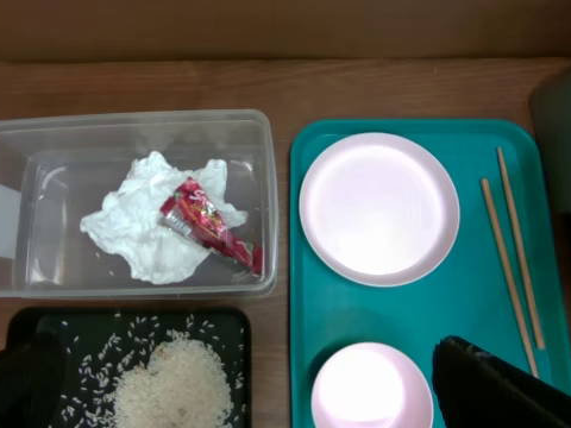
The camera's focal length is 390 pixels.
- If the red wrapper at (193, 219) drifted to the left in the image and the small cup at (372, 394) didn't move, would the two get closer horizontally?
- no
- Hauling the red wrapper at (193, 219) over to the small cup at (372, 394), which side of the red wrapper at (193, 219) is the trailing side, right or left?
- left
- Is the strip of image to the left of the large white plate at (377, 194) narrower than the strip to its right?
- no
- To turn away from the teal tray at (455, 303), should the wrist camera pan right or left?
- left
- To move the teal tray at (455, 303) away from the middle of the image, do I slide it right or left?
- right
